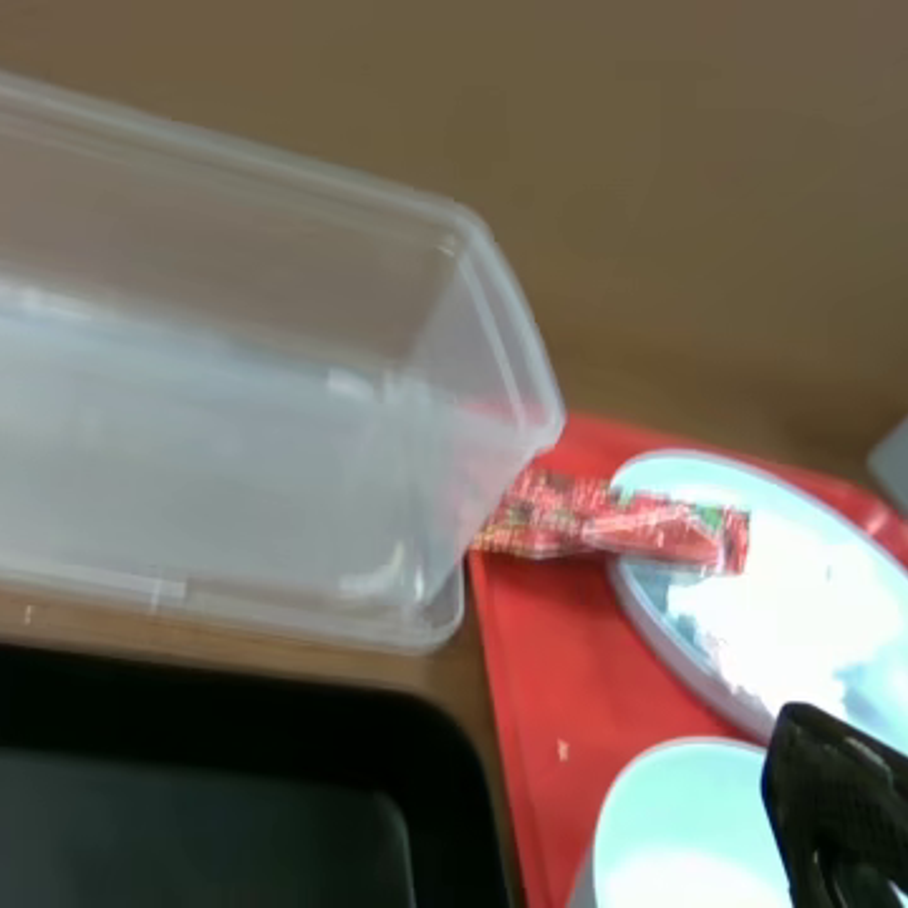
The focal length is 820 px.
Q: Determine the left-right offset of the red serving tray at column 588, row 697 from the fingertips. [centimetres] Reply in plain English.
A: Close to 8.3 cm to the right.
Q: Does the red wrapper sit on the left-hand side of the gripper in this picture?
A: No.
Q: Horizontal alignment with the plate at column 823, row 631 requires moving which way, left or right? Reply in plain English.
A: I'd say right.
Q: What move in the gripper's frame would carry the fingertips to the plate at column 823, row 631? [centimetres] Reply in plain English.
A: It's 21.8 cm to the right, 17.8 cm down and 24.7 cm forward.
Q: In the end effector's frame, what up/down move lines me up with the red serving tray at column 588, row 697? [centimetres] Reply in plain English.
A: You'd move 15.0 cm down.
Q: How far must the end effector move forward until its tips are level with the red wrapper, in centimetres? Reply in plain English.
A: Roughly 22.8 cm ahead of the tips.
